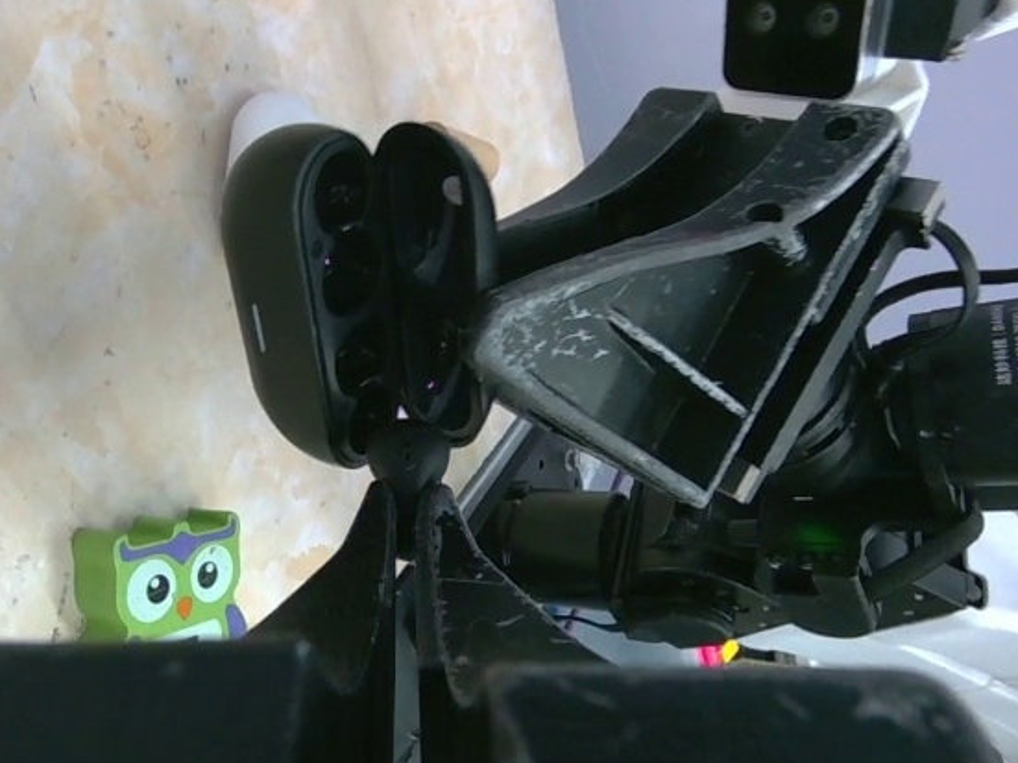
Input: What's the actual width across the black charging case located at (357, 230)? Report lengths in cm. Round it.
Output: 4 centimeters.
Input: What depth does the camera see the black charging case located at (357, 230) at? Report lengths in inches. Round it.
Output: 5 inches.
